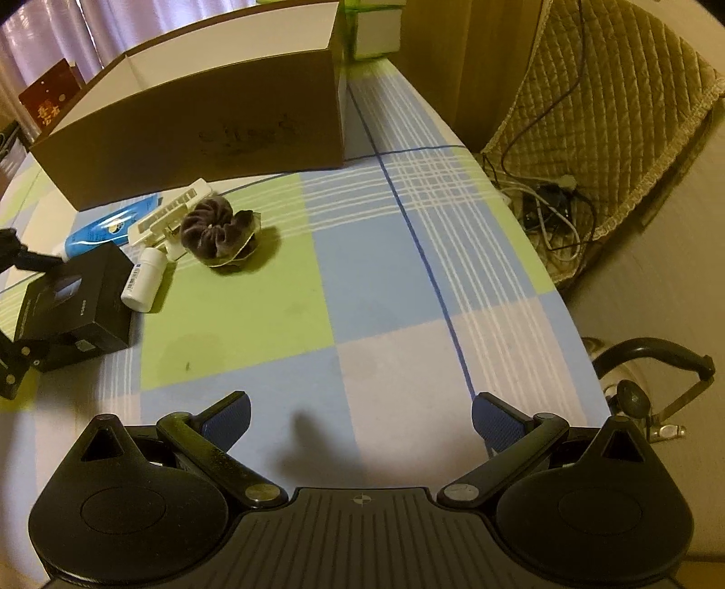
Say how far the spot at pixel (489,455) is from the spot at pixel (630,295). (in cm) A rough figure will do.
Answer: 68 cm
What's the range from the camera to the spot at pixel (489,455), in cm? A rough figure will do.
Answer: 18 cm
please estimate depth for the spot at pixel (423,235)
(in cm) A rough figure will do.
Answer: 25 cm
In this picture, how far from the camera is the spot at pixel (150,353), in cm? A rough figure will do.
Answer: 22 cm
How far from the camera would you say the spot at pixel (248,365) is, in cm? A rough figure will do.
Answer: 21 cm
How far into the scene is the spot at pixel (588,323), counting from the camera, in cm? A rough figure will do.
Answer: 74 cm
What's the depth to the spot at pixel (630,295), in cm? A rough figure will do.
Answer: 58 cm
